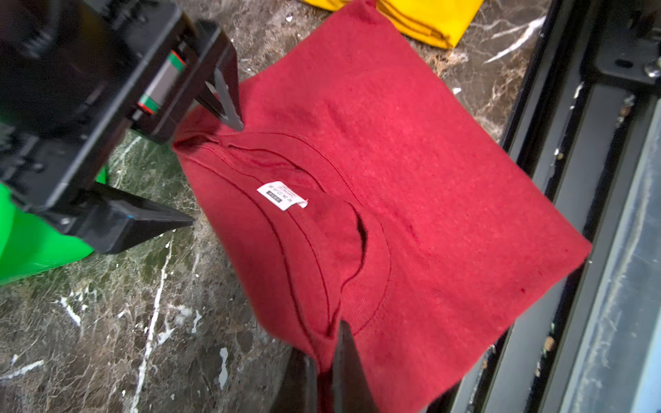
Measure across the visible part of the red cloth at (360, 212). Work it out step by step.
True span ≈ 27.8 cm
Edge pixels: (243, 82), (484, 350)
Span in pixels = sqrt((484 - 243)^2 + (350 - 82)^2) = 360 px
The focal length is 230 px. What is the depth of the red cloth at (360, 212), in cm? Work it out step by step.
Distance from the camera = focal length * true span / span in pixels = 230 * 27.8 / 360 = 17.8 cm
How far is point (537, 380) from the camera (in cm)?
15.9
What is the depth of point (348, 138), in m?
0.192
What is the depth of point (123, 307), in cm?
23.2
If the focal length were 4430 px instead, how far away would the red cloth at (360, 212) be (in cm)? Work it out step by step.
Distance from the camera = focal length * true span / span in pixels = 4430 * 27.8 / 360 = 342.1 cm
